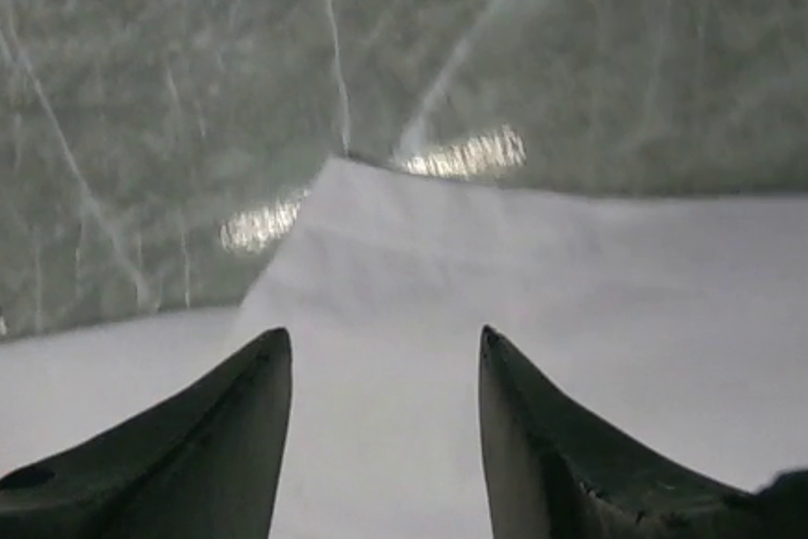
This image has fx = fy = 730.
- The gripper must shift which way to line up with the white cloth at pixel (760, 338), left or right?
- right
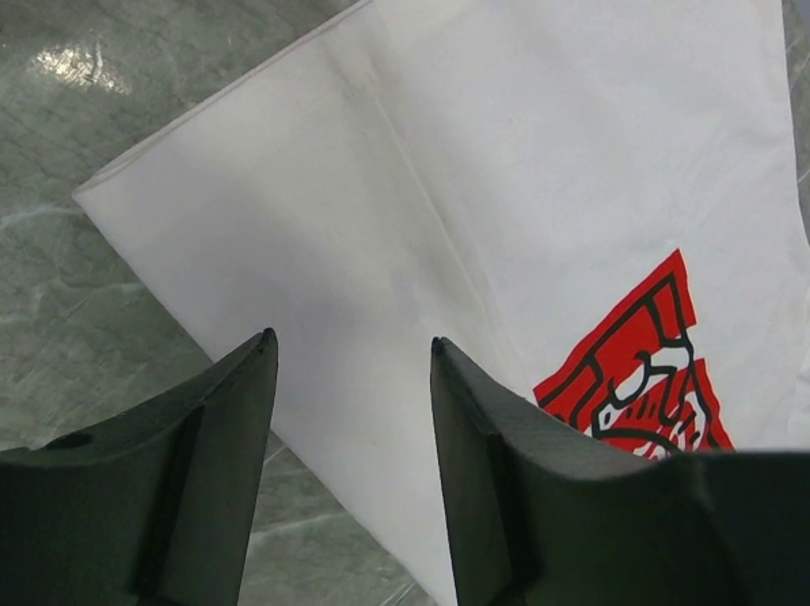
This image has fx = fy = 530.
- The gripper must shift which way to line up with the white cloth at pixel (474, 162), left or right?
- right
